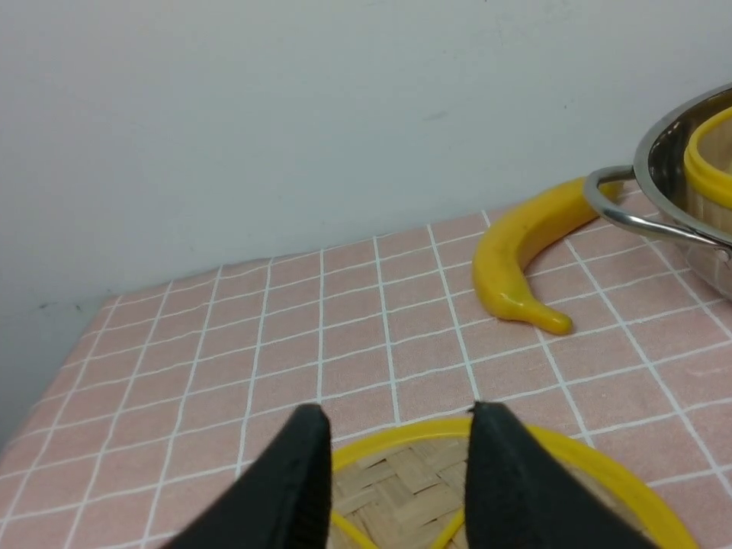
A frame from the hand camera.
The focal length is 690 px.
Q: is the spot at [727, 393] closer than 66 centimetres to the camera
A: Yes.
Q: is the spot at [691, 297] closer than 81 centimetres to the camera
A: Yes.
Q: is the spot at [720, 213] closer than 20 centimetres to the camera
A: No.
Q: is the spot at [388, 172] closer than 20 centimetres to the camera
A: No.
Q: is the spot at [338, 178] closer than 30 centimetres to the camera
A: No.
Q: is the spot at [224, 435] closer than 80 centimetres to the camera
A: Yes.
